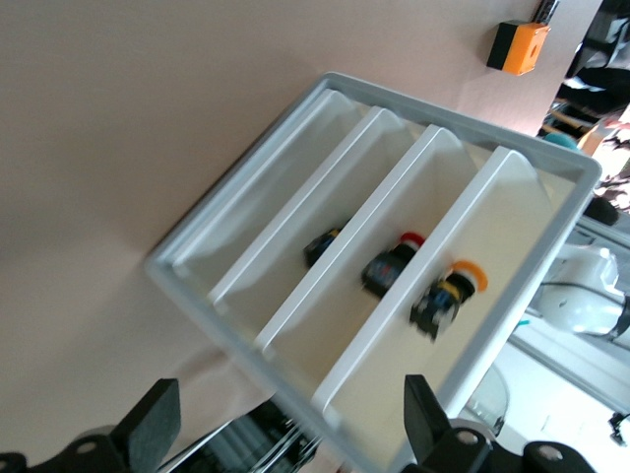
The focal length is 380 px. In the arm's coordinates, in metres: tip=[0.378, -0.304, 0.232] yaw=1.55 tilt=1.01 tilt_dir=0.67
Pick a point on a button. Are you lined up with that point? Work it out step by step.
Button: pixel (455, 289)
Where the gripper would land if lowered straight down: (73, 165)
Offset right in the picture: about 0.188 m
Offset up in the picture: about -0.111 m
Picture right, in the arm's axes = (cos(yaw), sin(yaw)) = (cos(1.55), sin(1.55)) = (0.021, 1.000)
Picture up, in the arm's axes = (-sin(yaw), cos(yaw)) = (-1.000, 0.021)
Move = offset right * picture right + offset up * picture up = 0.188 * (0.021, 1.000) + (-0.111) * (-1.000, 0.021) = (0.115, 0.186) m
Goal = tip + move = (0.378, -0.304) + (0.115, 0.186) = (0.493, -0.118) m
Length of the move = sqrt(0.115^2 + 0.186^2) = 0.219 m
Lined up (within 0.02 m)? 0.219 >= 0.02, so no
